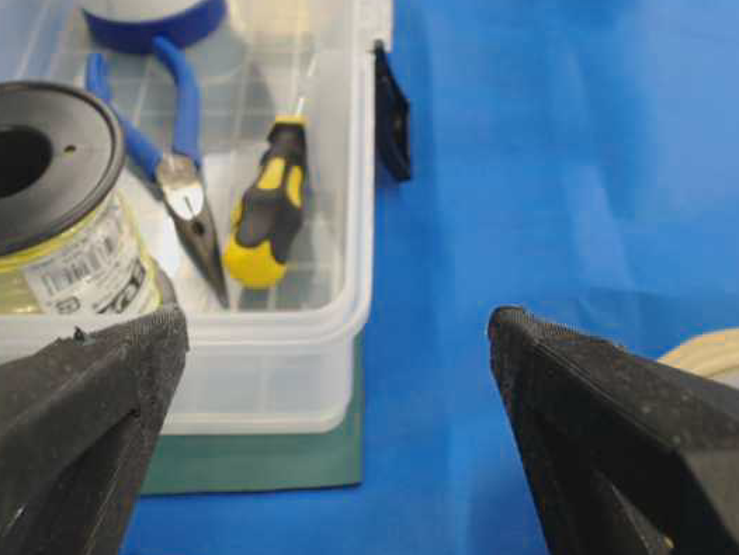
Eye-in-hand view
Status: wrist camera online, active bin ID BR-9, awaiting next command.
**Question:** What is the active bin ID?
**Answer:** BR-9

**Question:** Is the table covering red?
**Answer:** No, the table covering is blue.

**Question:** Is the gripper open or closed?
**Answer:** It is open.

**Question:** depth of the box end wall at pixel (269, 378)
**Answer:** About 0.291 m from the camera.

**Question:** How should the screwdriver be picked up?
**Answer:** Grip it by its thick yellow and black handle, keeping clear of the thin metal shaft.

